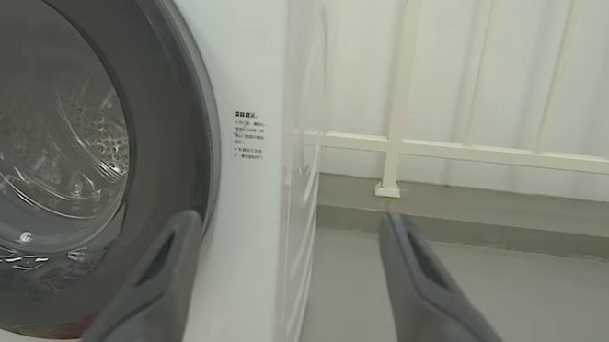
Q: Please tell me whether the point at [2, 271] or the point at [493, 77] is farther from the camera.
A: The point at [493, 77].
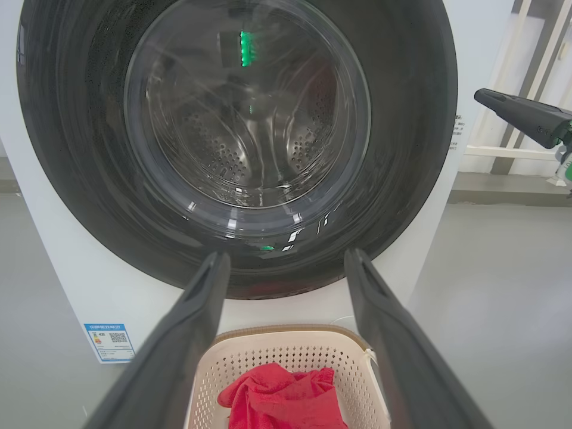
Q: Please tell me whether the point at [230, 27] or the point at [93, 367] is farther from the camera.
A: The point at [93, 367].
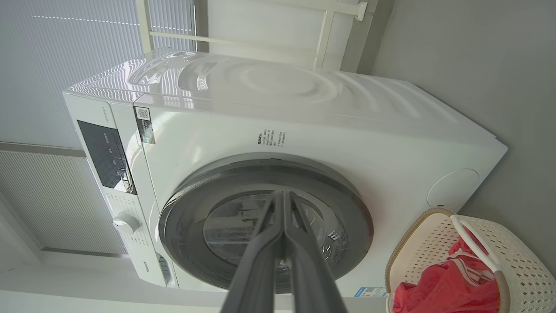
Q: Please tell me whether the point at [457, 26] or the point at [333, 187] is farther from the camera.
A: The point at [457, 26].
